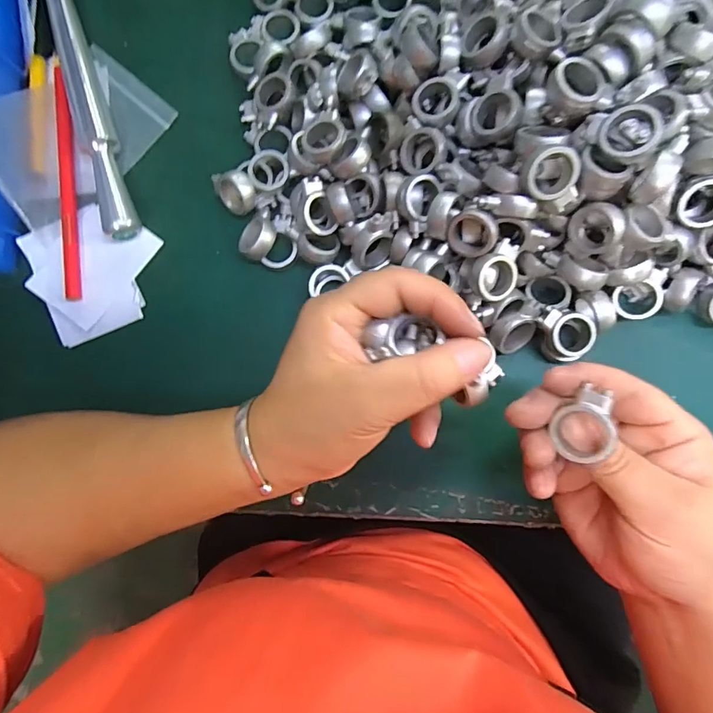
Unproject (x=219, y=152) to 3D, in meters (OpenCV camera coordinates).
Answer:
(-0.091, -0.135, 0.285)

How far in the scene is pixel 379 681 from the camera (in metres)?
0.20

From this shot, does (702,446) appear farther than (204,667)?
Yes

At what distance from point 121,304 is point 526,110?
0.871ft

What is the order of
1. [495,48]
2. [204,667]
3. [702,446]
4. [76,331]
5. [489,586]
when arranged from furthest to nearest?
[489,586] > [76,331] > [495,48] > [702,446] > [204,667]

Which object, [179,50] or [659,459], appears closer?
[659,459]

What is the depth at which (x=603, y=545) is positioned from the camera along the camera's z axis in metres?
0.23

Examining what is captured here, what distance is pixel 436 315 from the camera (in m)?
0.19

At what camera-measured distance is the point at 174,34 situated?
0.29 m

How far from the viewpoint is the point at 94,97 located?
0.27 metres

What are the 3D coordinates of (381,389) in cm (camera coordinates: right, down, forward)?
(0.9, 1.2, 17.3)

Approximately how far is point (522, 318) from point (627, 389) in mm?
70

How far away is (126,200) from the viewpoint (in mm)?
274

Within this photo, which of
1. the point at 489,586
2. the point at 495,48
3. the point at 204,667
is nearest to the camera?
the point at 204,667

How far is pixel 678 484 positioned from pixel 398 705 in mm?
150

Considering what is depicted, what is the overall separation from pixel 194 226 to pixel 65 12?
16.4 centimetres

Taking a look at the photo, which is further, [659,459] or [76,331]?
[76,331]

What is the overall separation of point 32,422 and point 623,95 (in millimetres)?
341

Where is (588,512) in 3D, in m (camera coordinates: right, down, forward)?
(0.116, 0.078, 0.233)

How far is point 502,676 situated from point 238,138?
33.4 centimetres

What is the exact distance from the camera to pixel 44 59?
279 millimetres

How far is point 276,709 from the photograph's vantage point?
0.17 metres

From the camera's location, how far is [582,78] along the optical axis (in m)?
0.22
